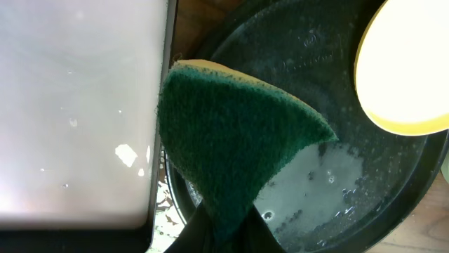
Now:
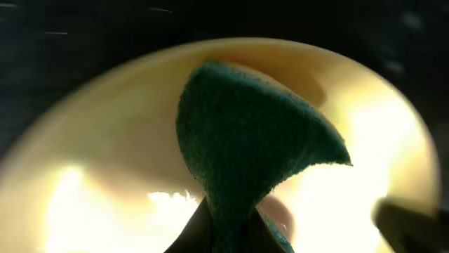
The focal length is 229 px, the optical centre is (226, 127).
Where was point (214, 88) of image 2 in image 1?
moved
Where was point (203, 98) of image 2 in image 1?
moved
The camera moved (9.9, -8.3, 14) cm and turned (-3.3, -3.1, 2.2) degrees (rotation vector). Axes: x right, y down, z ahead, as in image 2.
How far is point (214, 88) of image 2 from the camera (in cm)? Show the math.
In image 1: it moved, so can't triangulate
Depth ~ 7.9 cm
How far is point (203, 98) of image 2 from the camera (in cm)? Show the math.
In image 1: it moved, so can't triangulate
Depth ~ 8.1 cm
